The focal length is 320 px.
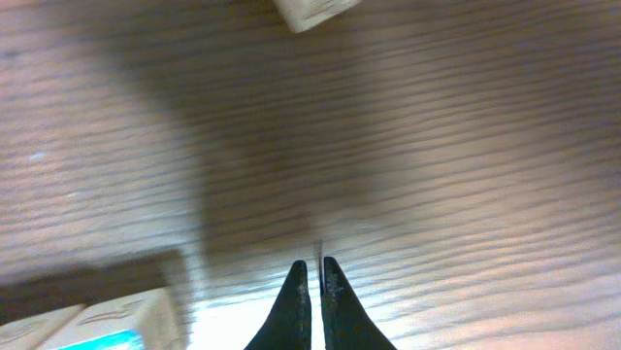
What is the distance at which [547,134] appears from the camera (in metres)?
0.133

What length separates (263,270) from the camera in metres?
0.121

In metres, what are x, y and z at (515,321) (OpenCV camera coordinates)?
(0.090, 0.064, 0.135)

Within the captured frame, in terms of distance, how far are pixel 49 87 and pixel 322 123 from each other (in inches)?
3.88

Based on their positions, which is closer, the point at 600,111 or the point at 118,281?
the point at 118,281

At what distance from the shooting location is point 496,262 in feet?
0.435

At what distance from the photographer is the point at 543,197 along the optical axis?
134 mm

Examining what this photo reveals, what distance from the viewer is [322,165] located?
4.83 inches

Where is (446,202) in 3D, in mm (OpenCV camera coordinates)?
(57, 12, 129)

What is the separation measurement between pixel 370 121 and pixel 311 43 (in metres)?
0.037

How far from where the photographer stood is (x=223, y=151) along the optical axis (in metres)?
0.118

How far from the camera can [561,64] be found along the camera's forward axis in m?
0.133

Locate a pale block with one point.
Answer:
(310, 10)

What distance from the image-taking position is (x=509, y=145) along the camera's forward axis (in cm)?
13.1

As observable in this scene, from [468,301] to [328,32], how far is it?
12.4 cm

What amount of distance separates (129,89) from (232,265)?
0.245 feet
